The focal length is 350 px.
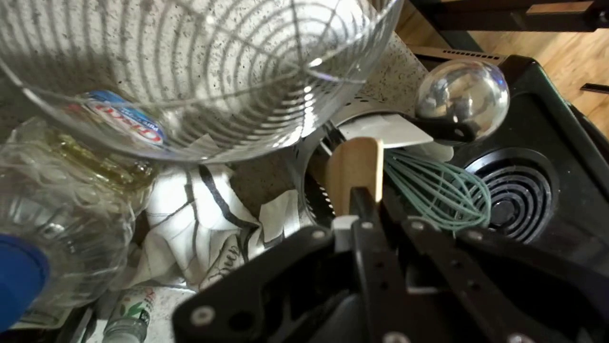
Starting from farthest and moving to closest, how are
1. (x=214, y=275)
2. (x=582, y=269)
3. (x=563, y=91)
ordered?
(x=563, y=91) → (x=214, y=275) → (x=582, y=269)

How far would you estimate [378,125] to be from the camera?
0.234 meters

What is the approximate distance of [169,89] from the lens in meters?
0.390

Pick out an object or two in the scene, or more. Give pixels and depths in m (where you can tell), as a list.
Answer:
- round metal ladle (463, 102): 0.226 m
- teal whisk (442, 190): 0.264 m
- holder (305, 176)
- clear strainer-like bowl (213, 80)
- wooden spatula (354, 166): 0.154 m

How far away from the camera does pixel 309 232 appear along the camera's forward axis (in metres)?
0.120

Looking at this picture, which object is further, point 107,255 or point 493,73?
point 493,73

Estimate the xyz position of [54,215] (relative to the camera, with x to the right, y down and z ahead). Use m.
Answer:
(-0.132, 0.022, 0.182)

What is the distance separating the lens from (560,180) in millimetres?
484

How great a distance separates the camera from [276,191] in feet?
1.509

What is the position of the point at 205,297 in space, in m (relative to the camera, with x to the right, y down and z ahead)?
(-0.026, 0.032, 0.090)

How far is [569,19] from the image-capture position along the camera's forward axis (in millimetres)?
588

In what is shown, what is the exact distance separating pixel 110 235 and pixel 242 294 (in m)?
0.149

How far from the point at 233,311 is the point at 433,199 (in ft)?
0.702

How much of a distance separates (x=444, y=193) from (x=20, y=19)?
0.425 m

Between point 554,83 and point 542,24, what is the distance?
99.1 cm

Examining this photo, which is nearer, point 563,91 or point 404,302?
point 404,302

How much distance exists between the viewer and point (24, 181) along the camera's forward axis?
181 millimetres

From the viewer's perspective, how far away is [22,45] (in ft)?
1.146
